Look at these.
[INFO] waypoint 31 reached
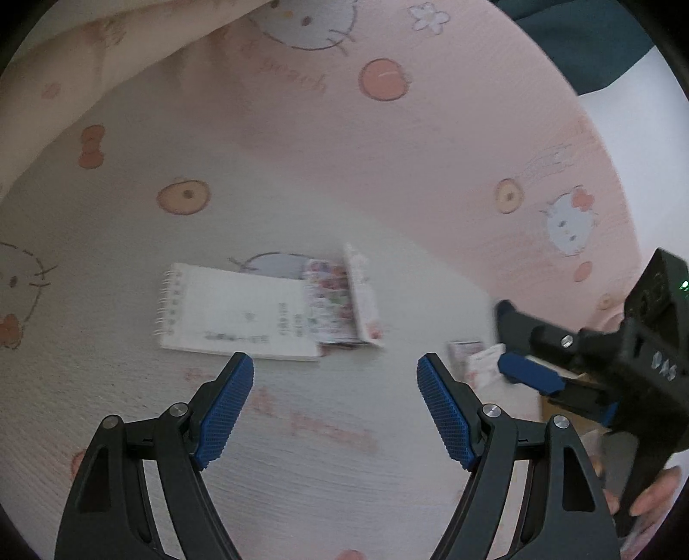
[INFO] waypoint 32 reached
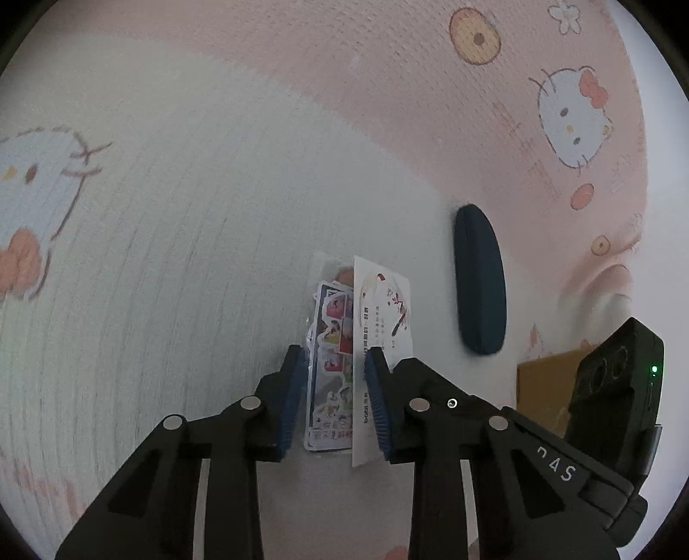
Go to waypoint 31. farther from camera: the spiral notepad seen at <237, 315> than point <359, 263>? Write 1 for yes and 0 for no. 0
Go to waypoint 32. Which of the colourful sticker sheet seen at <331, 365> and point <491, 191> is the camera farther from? Point <491, 191>
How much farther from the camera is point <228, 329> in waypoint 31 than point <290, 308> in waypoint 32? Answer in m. 0.072m
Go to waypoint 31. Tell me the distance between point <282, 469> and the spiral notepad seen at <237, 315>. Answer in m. Approx. 0.130m
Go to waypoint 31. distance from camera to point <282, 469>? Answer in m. Approx. 0.160m
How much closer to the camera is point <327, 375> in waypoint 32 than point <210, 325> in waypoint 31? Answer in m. 0.066m
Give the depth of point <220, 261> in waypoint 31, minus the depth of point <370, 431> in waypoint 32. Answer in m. 0.101m
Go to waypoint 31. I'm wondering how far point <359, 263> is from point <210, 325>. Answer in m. Approx. 0.178m
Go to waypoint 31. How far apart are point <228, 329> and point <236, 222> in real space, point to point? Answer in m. Approx. 0.116m
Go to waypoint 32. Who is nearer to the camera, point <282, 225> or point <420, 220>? Point <282, 225>
